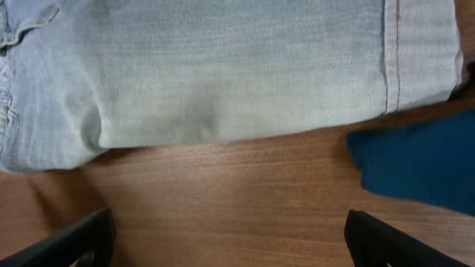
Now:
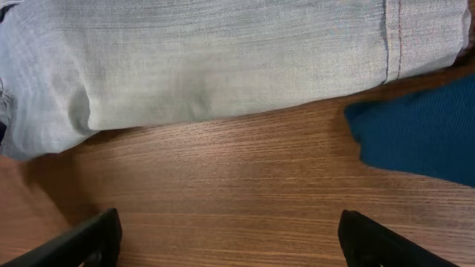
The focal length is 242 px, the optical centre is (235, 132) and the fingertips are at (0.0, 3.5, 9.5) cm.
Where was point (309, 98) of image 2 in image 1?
[313, 126]
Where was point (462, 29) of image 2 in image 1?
[455, 68]
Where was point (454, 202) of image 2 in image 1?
[454, 230]
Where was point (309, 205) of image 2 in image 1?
[312, 228]
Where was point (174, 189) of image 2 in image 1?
[179, 207]
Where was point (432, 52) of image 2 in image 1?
[428, 88]
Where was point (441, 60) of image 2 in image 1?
[437, 95]
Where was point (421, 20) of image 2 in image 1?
[417, 59]
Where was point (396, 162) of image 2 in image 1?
[398, 188]
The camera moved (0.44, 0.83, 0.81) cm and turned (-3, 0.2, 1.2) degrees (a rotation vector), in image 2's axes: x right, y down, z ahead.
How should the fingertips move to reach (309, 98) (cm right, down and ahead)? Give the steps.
Same point in image 1: (313, 126)
Lens distortion: small
Without the rotation = (313, 126) rotated by (3, -0.2, -1.2) degrees = (312, 112)
Disparity in y = 112 − 98 = 14 px
Pixels from centre = 112 − 132 = -20 px
Depth = (focal length × move down − pixels from centre × move ahead) ÷ disparity = (242 × 0.83 − (-20) × 0.81) ÷ 14 = (200.86 − (-16.2)) ÷ 14 = 217.06 ÷ 14 = 15.5 cm
Right of the camera = (x − centre x) × depth ÷ focal length = (309 − 235) × 15.5 ÷ 242 = 4.7 cm
Down from the camera = (y − centre y) × depth ÷ focal length = (98 − 132) × 15.5 ÷ 242 = -2.2 cm
Offset = (right, down, depth) − fingertips = (4.7, -2.2, 15.5) − (0.0, 3.5, 9.5) = (4.7, -5.7, 6.0) cm
Would the fingertips close on that exact spot? no
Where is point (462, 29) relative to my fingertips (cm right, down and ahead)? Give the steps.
Same point in image 1: (455, 68)
Lens distortion: small
Without the rotation = (455, 68) rotated by (3, -0.2, -1.2) degrees = (455, 50)
Disparity in y = 50 − 29 = 21 px
Pixels from centre = 50 − 132 = -82 px
Depth = (focal length × move down − pixels from centre × move ahead) ÷ disparity = (242 × 0.83 − (-82) × 0.81) ÷ 21 = (200.86 − (-66.42)) ÷ 21 = 267.28 ÷ 21 = 12.7 cm
Right of the camera = (x − centre x) × depth ÷ focal length = (462 − 235) × 12.7 ÷ 242 = 11.9 cm
Down from the camera = (y − centre y) × depth ÷ focal length = (29 − 132) × 12.7 ÷ 242 = -5.4 cm
Offset = (right, down, depth) − fingertips = (11.9, -5.4, 12.7) − (0.0, 3.5, 9.5) = (11.9, -8.9, 3.2) cm
Would the fingertips close on that exact spot? no
